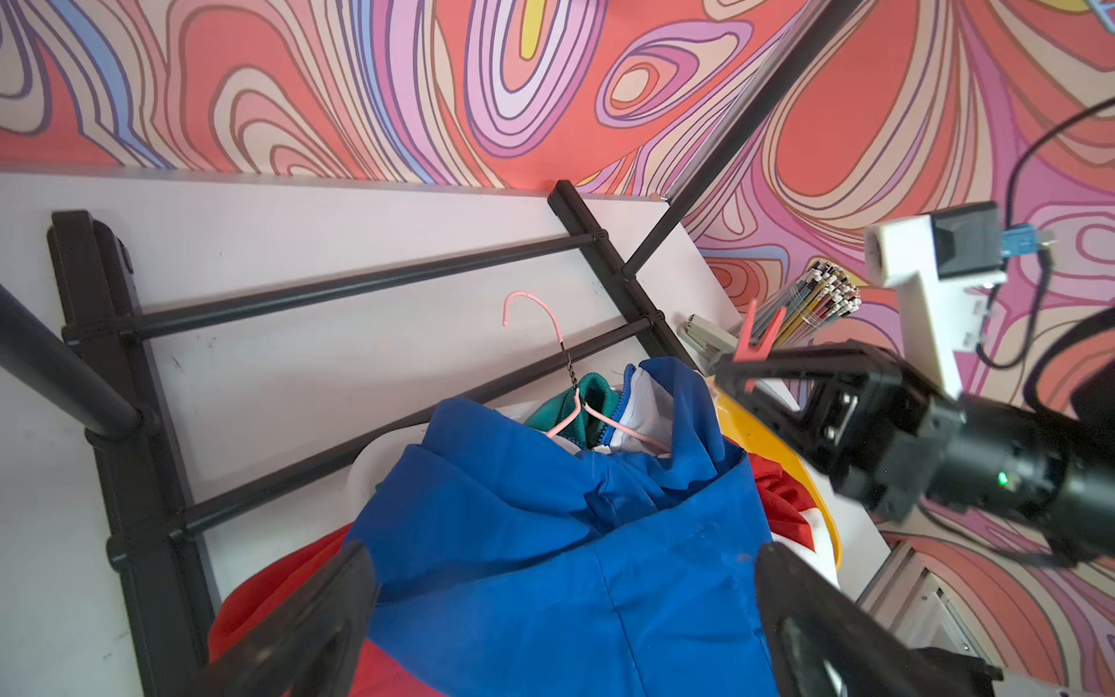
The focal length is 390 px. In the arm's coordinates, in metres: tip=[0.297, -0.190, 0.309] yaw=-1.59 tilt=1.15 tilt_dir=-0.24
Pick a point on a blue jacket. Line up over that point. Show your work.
Blue jacket: at (567, 572)
Going straight down, the gripper lands at: (453, 600)
Offset right in the picture ≈ 0.056 m
Offset up in the picture ≈ 0.013 m
Picture right, in the arm's axes = (cos(yaw), sin(yaw)) = (cos(-1.59), sin(-1.59)) = (-0.019, -1.000)
Picture up, in the arm's axes = (-sin(yaw), cos(yaw)) = (1.000, -0.019)
Move = offset right × picture right + offset up × picture up = 0.056 × (-0.019, -1.000) + 0.013 × (1.000, -0.019) = (0.012, -0.056) m
Goal = tip + move = (0.297, -0.190) + (0.012, -0.056) = (0.309, -0.246) m
Distance to move = √(0.012² + (-0.056)²) = 0.057 m
Already lined up (within 0.02 m)? 0.057 ≥ 0.02, so no
